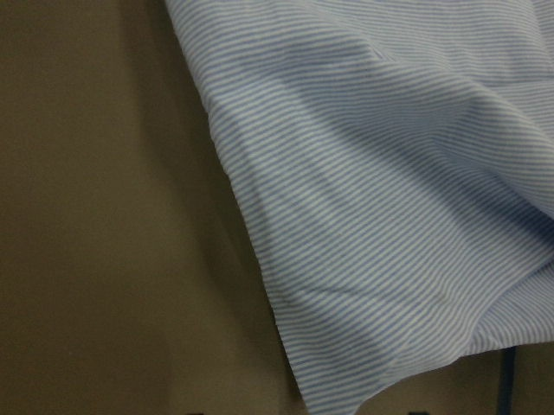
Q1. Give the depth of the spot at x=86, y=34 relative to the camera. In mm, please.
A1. It's roughly 165 mm from the lens.

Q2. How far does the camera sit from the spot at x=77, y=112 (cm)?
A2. It's roughly 16.0 cm from the lens.

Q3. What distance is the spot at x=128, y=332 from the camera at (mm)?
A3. It's roughly 157 mm from the lens.

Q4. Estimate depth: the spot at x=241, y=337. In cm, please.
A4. Its depth is about 17.3 cm.

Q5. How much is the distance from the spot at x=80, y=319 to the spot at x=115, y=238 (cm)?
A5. 3.3 cm or so.

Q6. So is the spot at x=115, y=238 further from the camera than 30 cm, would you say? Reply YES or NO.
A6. NO

